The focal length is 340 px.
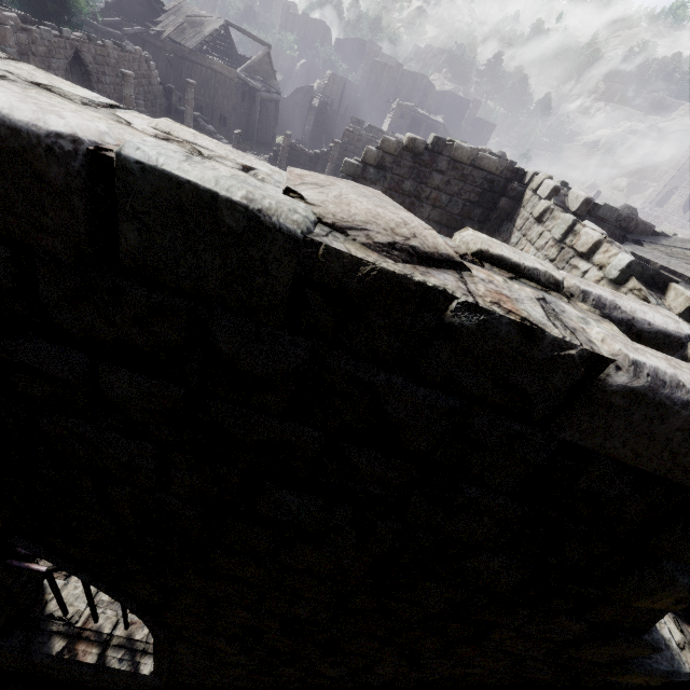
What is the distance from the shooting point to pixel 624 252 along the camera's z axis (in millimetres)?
5234

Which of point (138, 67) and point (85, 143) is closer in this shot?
point (85, 143)

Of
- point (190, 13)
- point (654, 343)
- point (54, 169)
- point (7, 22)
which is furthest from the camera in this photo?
point (190, 13)

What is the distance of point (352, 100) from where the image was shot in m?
57.1

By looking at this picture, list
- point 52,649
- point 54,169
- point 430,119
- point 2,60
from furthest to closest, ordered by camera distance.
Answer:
point 430,119
point 52,649
point 2,60
point 54,169

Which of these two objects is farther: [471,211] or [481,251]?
[471,211]

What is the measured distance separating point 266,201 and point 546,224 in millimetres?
8298

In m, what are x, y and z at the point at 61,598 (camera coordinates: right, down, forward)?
(-3.22, 2.89, 3.92)

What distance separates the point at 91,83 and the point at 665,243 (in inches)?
1042

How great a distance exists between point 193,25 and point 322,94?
1666cm

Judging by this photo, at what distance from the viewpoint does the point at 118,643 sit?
13.9 ft

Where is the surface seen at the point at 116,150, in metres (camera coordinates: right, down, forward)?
(-0.59, -0.50, 0.89)

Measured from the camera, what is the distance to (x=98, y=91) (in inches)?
744

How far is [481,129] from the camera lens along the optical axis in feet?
226

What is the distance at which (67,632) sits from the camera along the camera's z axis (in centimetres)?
414

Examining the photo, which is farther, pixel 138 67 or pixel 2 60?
pixel 138 67

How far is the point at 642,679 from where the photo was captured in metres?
2.32

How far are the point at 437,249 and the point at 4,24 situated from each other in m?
21.1

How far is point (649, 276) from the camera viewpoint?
5.02 meters

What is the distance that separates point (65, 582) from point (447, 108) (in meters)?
80.2

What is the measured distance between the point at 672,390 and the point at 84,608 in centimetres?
627

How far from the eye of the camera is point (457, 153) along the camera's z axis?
9.05m

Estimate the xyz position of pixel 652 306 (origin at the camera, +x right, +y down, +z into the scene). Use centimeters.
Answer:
(143, -18, 161)
